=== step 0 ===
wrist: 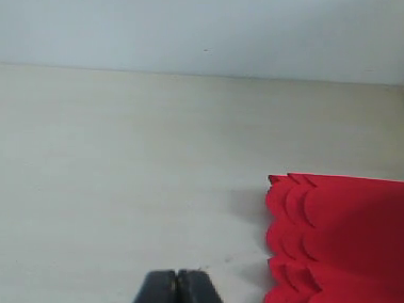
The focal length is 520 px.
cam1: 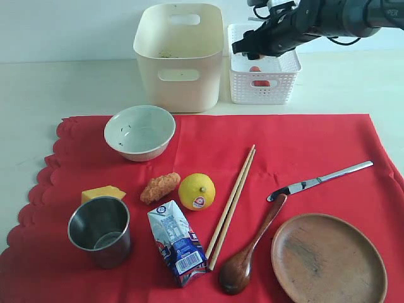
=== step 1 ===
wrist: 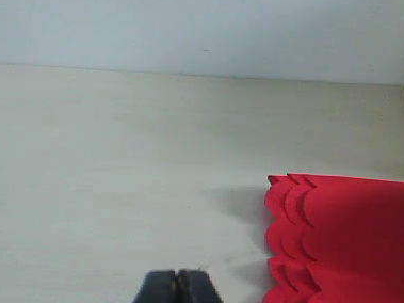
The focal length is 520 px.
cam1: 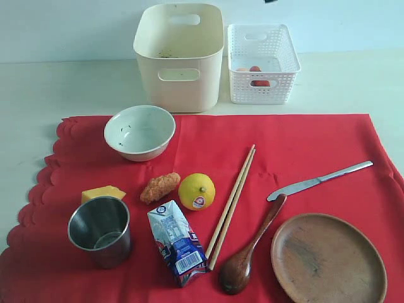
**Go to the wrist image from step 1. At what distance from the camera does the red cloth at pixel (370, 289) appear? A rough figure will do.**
roughly 36 centimetres

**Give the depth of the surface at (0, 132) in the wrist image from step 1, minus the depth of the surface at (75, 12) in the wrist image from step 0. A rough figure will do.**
-11 centimetres

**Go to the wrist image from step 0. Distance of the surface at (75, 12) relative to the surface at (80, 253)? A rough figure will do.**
roughly 36 centimetres

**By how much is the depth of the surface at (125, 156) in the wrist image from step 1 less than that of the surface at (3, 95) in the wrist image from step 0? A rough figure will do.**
10 centimetres

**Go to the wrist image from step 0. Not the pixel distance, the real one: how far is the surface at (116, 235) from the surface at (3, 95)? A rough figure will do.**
roughly 29 centimetres

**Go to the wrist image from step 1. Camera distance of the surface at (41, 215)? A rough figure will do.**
roughly 42 centimetres

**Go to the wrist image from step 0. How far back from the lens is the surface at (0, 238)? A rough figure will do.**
roughly 39 centimetres

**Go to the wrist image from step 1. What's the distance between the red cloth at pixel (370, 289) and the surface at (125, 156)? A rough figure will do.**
roughly 25 centimetres

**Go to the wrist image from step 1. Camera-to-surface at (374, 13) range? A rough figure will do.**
roughly 63 centimetres

